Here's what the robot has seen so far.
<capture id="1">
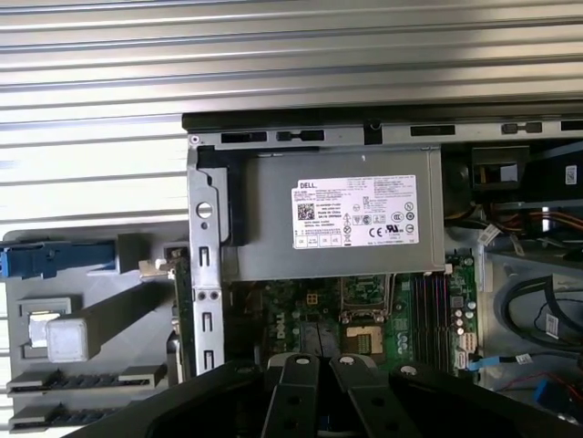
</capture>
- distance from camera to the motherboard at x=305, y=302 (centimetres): 36.3
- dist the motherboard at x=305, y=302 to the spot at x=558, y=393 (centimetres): 26.7
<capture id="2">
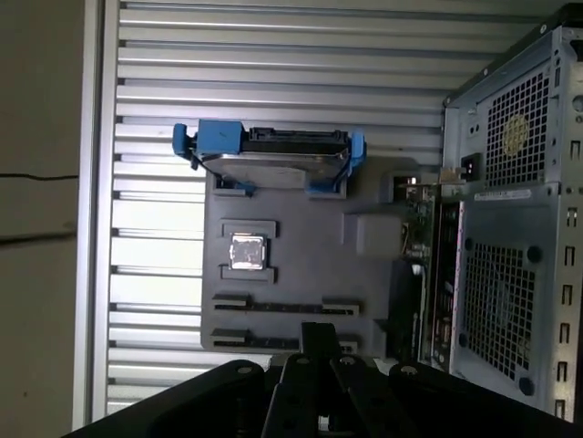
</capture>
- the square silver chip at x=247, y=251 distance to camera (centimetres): 35.8
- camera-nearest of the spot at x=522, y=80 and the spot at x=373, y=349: spot at x=522, y=80
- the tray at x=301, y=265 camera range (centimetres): 36.8
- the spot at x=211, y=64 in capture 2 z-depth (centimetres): 37.4
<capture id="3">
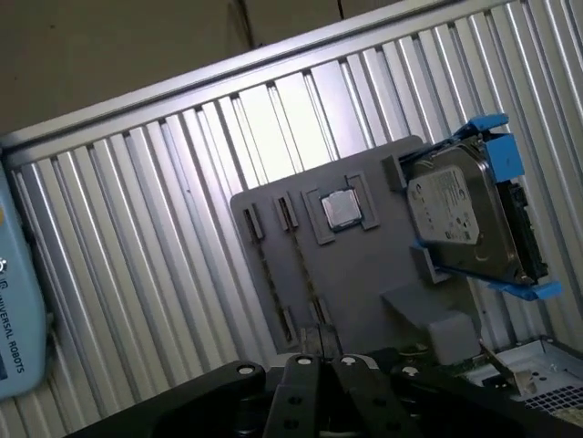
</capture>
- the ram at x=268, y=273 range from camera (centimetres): 36.2
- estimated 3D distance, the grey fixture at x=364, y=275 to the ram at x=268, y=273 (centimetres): 9.7
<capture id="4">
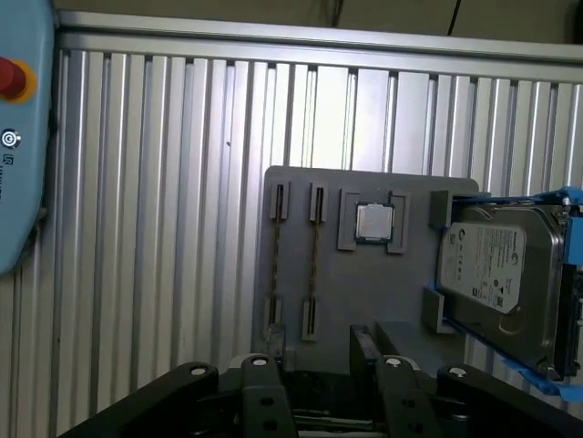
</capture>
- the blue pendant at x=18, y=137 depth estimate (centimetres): 30.7
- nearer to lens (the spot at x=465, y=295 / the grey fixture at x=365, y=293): spot at x=465, y=295
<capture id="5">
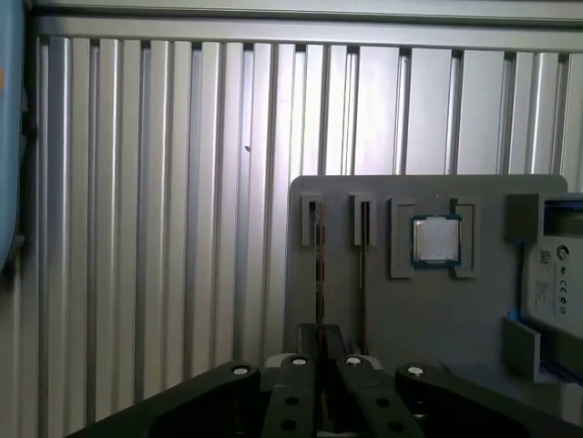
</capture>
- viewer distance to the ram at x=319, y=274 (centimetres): 27.0
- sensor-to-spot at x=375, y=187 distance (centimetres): 26.5
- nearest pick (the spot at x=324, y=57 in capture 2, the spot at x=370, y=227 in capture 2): spot at x=370, y=227 in capture 2
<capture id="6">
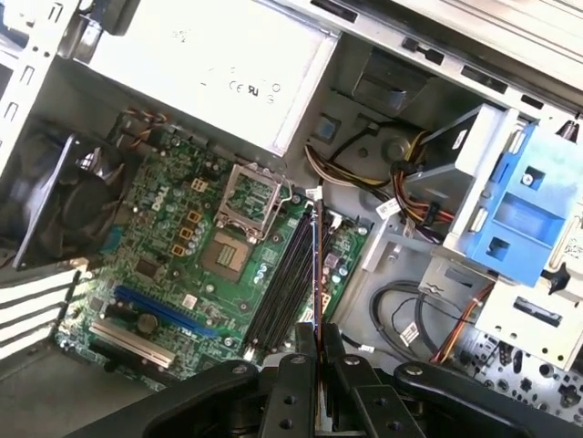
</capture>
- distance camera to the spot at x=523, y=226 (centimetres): 20.1
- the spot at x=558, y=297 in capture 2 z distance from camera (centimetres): 20.3
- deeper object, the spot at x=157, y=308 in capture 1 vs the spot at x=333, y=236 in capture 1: spot at x=157, y=308 in capture 1
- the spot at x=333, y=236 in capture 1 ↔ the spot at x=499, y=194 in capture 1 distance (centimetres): 18.5
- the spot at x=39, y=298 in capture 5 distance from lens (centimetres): 28.6
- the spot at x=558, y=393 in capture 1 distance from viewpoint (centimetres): 35.3
